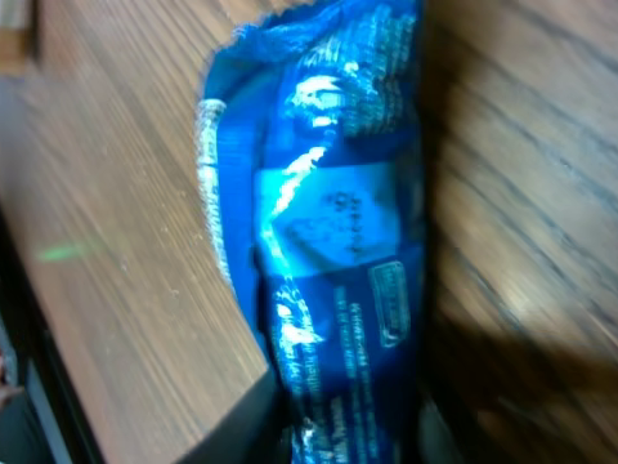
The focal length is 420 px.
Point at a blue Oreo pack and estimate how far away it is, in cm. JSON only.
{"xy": [309, 163], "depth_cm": 6.4}
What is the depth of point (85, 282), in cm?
27.0
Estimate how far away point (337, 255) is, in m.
0.068
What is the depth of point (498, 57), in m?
0.072
